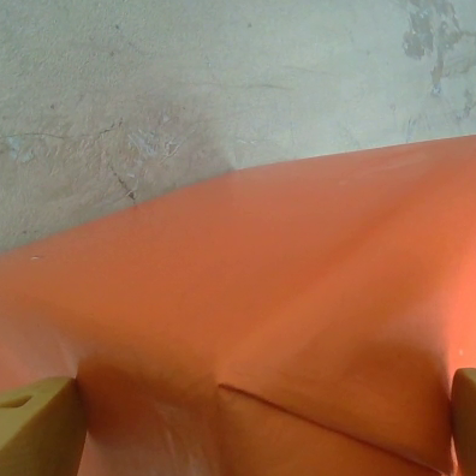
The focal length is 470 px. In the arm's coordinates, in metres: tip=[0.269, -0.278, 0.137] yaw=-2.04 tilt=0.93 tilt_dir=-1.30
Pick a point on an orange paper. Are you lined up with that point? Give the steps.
Orange paper: at (263, 327)
Spot straight below the gripper: (261, 393)
Offset right in the picture ≈ -0.017 m
Offset up in the picture ≈ 0.015 m
Picture right, in the arm's axes = (cos(yaw), sin(yaw)) = (cos(-2.04), sin(-2.04)) = (-0.452, -0.892)
Picture up, in the arm's axes = (-sin(yaw), cos(yaw)) = (0.892, -0.452)
Move = offset right × picture right + offset up × picture up = -0.017 × (-0.452, -0.892) + 0.015 × (0.892, -0.452) = (0.021, 0.008) m
Goal = tip + move = (0.269, -0.278) + (0.021, 0.008) = (0.290, -0.270) m
Distance to move = √(0.021² + 0.008²) = 0.022 m
Lined up (within 0.02 m)? 0.022 ≥ 0.02, so no
